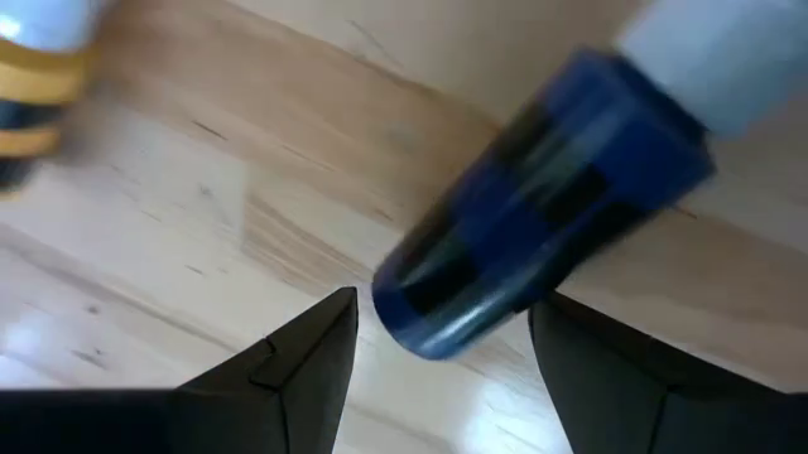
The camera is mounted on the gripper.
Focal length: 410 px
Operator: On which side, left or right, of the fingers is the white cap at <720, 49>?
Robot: right
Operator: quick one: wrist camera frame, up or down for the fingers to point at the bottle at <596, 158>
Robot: up
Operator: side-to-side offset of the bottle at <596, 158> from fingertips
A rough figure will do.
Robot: 0.02 m right
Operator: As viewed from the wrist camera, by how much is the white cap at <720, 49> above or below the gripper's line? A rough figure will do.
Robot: 0.06 m up
